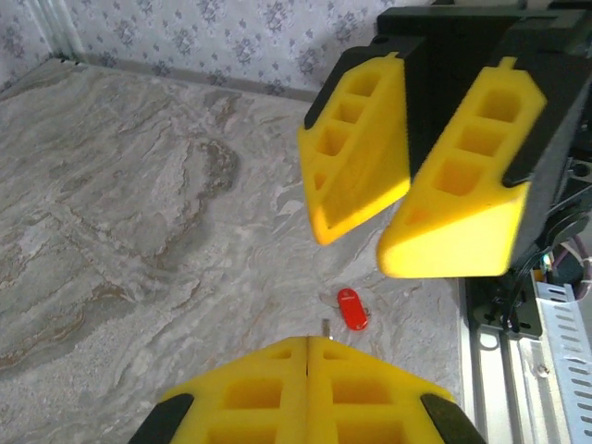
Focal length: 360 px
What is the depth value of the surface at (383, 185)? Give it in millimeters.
135 mm from the camera.
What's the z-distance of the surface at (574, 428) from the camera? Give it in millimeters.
311 mm or so.
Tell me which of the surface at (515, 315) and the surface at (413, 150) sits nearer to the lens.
I'd say the surface at (413, 150).
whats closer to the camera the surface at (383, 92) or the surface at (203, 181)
the surface at (383, 92)
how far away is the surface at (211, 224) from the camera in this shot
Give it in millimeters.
It's 431 mm away.
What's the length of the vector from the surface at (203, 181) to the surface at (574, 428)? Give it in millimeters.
About 461 mm apart.
